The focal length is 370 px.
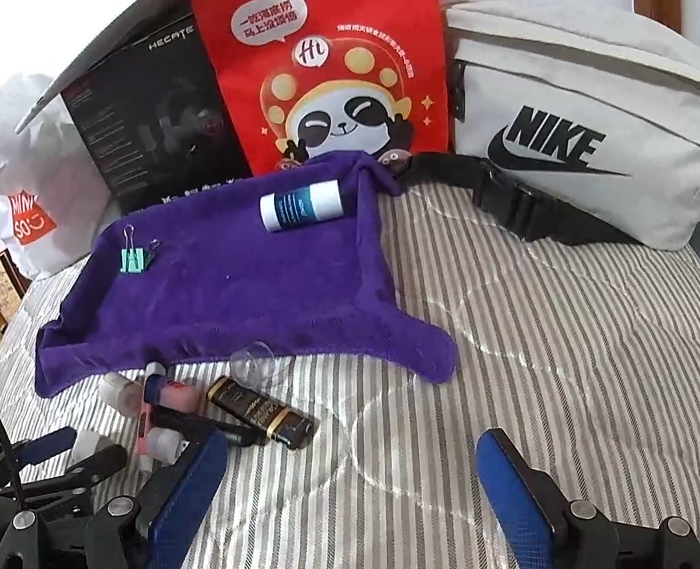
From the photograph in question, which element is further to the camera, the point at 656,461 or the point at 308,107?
the point at 308,107

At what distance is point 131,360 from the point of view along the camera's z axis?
0.260 metres

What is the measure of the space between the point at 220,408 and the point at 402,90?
1.084 feet

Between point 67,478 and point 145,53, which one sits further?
point 145,53

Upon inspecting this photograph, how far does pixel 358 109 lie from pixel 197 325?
10.18 inches

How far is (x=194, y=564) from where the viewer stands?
0.158m

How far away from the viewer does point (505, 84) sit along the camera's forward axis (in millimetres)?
289

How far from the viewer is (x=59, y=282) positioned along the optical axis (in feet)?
1.399

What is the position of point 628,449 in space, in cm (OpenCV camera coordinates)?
(17.0, 9.3, 16.1)

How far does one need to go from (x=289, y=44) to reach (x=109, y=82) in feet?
0.716

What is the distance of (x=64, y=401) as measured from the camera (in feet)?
0.879

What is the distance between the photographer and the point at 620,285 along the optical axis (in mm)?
246

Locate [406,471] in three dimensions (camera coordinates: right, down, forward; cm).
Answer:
(3.2, 10.3, 18.4)

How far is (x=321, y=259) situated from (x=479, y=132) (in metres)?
0.208

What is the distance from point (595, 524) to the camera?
0.177 ft

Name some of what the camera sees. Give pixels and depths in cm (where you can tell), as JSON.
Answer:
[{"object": "red panda bag", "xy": [333, 56], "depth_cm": 31.2}, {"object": "towel", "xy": [237, 279], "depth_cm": 31.9}, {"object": "white Nike pouch", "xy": [604, 128], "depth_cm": 23.7}, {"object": "clear suction cup", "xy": [258, 366]}, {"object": "dark gold-trimmed tube", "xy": [264, 410], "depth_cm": 21.8}]

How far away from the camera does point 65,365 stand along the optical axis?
0.879ft

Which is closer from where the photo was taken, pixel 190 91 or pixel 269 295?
pixel 269 295
